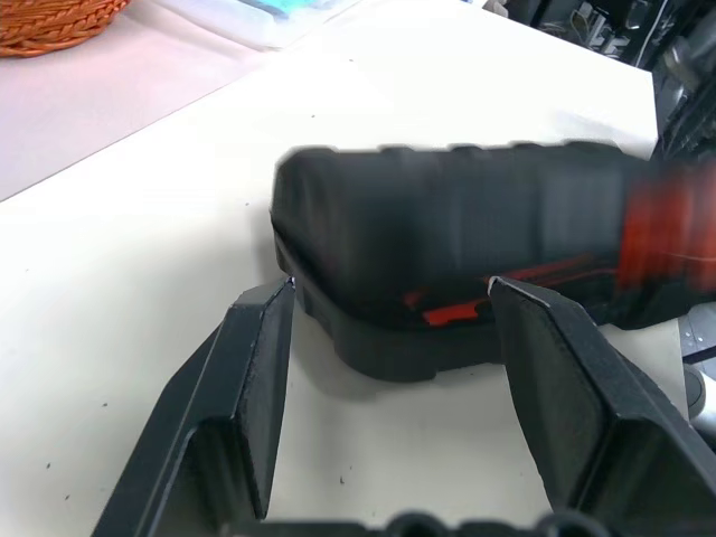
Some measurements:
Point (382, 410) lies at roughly 17.3 cm from the camera.
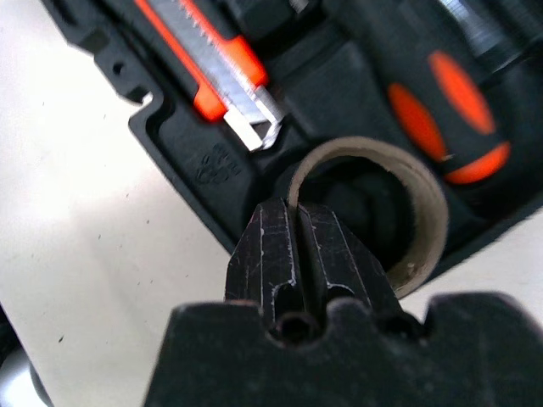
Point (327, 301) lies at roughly 6.3 cm from the camera.
